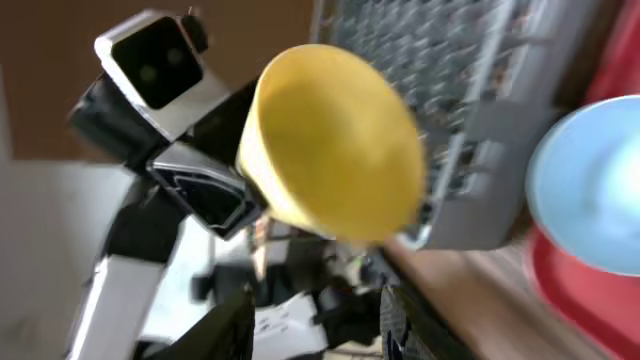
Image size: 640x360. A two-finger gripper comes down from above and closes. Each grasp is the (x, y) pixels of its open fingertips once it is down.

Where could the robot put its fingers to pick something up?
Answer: [[427, 102], [454, 110]]

